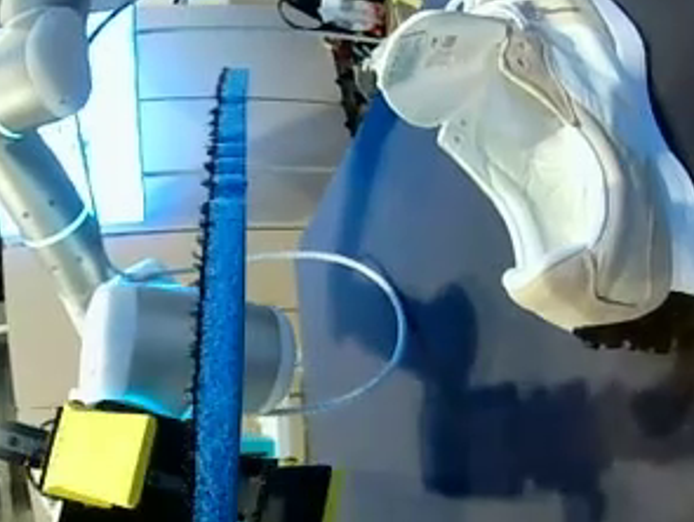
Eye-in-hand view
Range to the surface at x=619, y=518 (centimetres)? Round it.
Approx. 26 centimetres.
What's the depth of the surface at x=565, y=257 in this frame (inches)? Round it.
Approx. 8 inches.
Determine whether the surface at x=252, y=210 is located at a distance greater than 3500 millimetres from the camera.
No.
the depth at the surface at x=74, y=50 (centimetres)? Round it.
Approx. 47 centimetres.
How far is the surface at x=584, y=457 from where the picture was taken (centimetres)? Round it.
Approx. 31 centimetres.
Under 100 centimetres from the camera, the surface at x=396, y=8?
No.
